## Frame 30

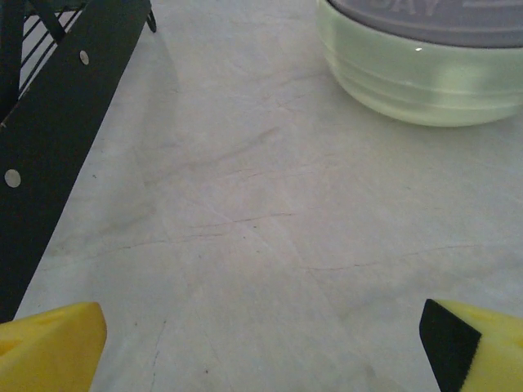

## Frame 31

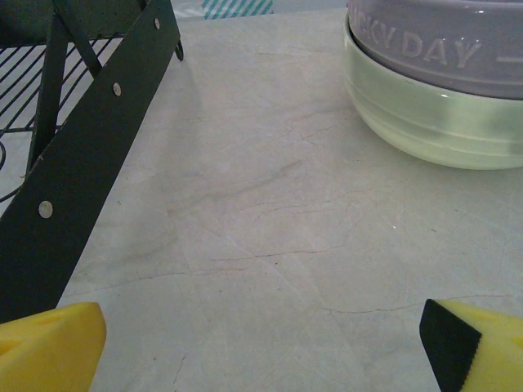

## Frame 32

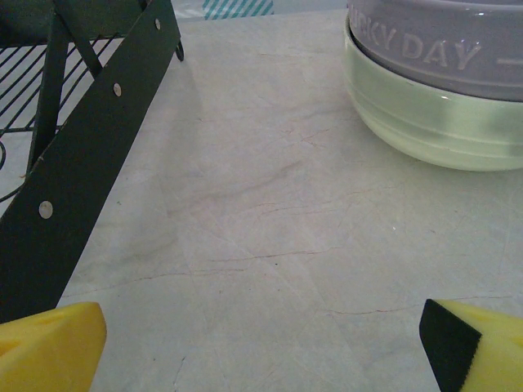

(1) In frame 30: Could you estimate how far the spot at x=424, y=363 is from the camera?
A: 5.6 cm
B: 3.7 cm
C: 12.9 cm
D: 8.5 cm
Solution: C
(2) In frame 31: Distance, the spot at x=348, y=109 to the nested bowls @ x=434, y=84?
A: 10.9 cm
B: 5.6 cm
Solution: A
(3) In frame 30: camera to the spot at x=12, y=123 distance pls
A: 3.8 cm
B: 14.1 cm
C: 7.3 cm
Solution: B
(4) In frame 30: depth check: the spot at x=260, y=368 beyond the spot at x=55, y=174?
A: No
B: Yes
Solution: A
